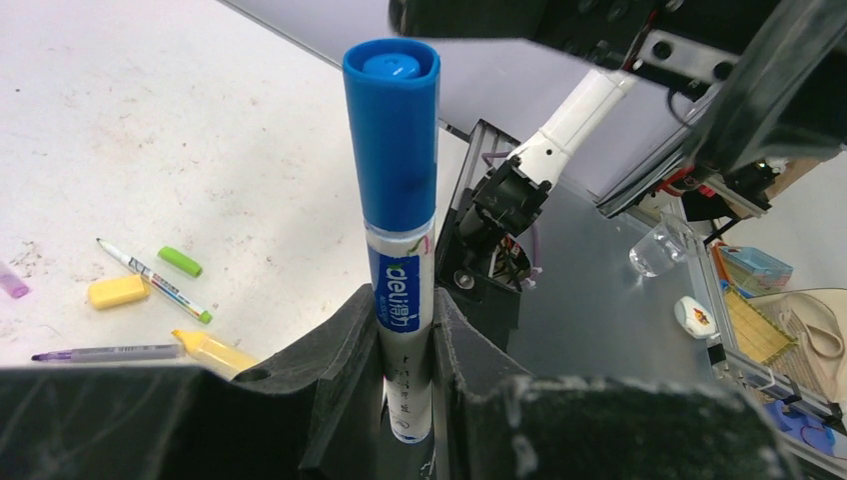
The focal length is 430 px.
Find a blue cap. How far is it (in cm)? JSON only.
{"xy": [393, 65], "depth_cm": 6.5}
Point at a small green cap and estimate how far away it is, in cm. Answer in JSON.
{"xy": [172, 255], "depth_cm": 42.8}
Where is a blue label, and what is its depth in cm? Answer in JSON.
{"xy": [396, 272], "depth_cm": 8.8}
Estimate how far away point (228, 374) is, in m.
0.391
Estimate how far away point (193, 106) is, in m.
0.558
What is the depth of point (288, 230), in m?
0.512
